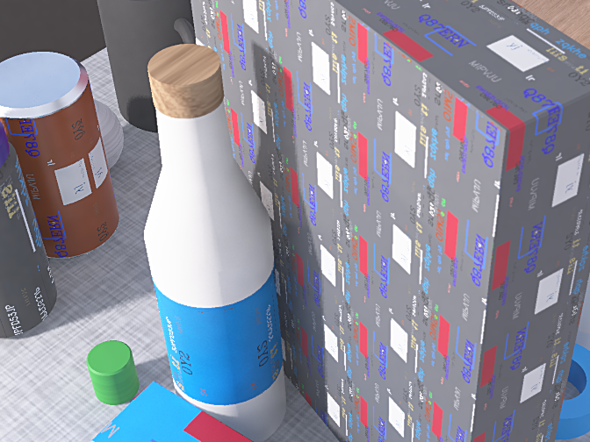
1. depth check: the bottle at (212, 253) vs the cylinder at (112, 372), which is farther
the cylinder
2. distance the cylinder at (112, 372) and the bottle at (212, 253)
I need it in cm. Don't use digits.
fourteen centimetres
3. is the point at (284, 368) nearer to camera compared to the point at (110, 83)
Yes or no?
yes
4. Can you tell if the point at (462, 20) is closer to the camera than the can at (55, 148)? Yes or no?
yes
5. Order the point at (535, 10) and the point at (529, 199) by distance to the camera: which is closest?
the point at (529, 199)
